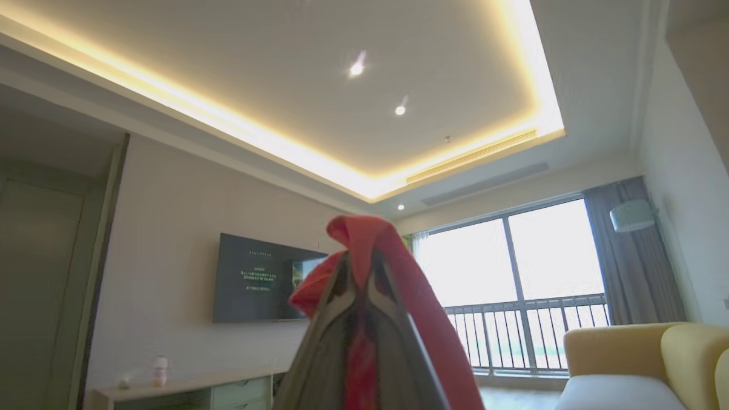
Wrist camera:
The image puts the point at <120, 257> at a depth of 1.96 metres.
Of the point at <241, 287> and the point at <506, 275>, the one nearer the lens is the point at <241, 287>.
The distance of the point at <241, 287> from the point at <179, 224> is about 0.71 metres.
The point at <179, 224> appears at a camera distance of 2.33 metres.
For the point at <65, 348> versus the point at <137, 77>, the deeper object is the point at <137, 77>.
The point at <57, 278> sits 2.05 metres from the camera.
